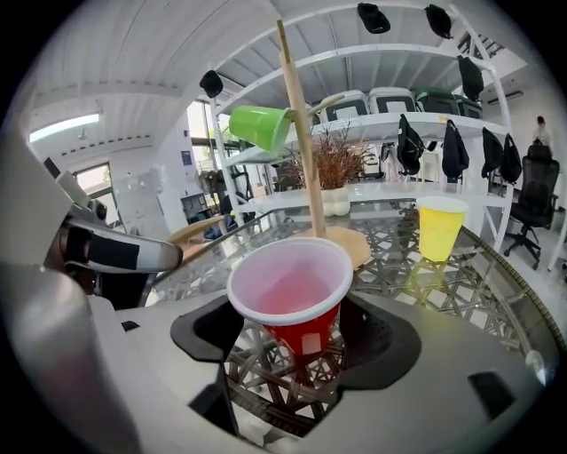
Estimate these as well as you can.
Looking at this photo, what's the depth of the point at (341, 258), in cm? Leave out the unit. 7.4
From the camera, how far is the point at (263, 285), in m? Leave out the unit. 0.096
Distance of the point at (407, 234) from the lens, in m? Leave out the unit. 0.207
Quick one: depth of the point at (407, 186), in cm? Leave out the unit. 67.6
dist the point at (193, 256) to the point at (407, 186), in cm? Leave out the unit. 118.6
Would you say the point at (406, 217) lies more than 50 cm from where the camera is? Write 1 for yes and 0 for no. 0
